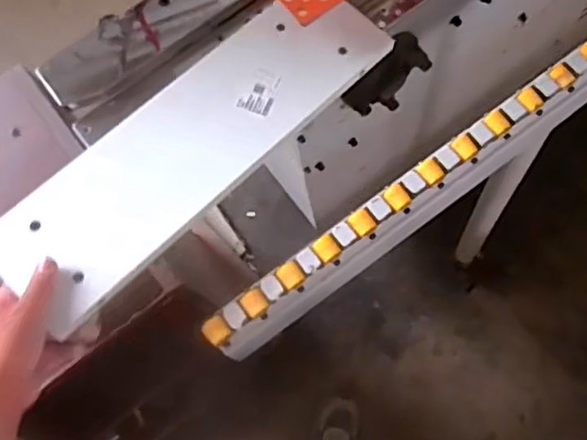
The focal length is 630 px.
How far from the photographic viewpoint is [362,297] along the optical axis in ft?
5.087

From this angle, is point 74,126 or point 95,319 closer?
point 95,319

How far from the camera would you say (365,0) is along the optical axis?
0.783 m

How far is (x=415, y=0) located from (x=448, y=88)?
0.395 metres

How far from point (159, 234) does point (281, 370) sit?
96.5 cm

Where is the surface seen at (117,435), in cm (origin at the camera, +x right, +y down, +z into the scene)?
(-39.6, 48.6, 144.1)

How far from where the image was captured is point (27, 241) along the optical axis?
65.9 centimetres

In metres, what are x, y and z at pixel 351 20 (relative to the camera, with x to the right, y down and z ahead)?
(0.068, -0.234, 0.735)

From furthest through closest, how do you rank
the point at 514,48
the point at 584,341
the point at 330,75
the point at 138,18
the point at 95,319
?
the point at 584,341 → the point at 514,48 → the point at 138,18 → the point at 330,75 → the point at 95,319

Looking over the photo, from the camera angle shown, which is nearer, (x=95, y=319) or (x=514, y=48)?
(x=95, y=319)

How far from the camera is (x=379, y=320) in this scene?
5.042 feet

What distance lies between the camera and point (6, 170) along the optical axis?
776 millimetres

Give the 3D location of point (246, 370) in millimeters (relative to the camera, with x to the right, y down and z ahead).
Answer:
(-114, 368, 1542)

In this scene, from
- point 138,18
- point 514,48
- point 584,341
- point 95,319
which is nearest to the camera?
point 95,319

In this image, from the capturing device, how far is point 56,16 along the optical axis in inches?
72.68

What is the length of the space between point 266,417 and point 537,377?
2.136 feet

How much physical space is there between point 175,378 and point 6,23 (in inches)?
44.63

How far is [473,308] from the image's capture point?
4.880 ft

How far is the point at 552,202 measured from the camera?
150.6 centimetres

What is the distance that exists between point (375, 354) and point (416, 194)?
89.9cm

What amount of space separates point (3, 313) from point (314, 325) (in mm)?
1021

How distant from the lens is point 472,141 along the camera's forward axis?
0.718 metres

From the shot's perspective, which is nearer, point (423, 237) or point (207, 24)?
point (207, 24)
